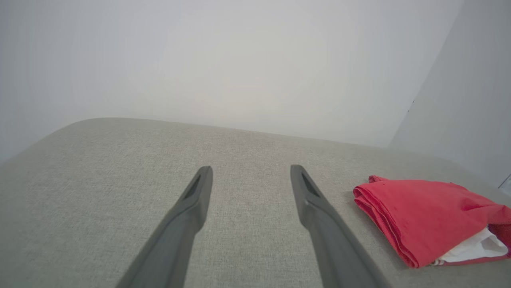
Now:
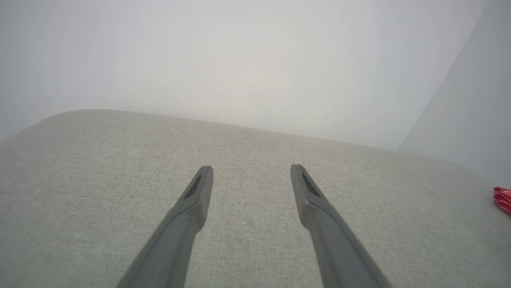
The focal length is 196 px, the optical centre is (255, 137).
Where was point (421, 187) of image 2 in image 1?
[399, 176]
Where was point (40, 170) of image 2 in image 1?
[69, 167]
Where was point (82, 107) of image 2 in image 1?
[94, 116]
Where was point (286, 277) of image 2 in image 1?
[277, 242]
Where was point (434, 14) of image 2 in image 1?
[411, 23]
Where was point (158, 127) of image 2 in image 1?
[166, 131]
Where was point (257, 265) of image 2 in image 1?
[254, 233]
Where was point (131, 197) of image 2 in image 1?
[150, 185]
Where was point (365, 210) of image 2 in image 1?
[346, 193]
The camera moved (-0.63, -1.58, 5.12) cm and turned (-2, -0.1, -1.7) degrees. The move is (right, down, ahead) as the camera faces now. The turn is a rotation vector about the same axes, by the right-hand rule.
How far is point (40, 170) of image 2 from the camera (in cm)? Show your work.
Same point in image 1: (69, 167)
Lens distortion: too large to triangulate
Depth ~ 23.6 cm
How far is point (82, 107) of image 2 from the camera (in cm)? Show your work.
Same point in image 1: (94, 116)
Lens distortion: too large to triangulate
Depth ~ 53.7 cm
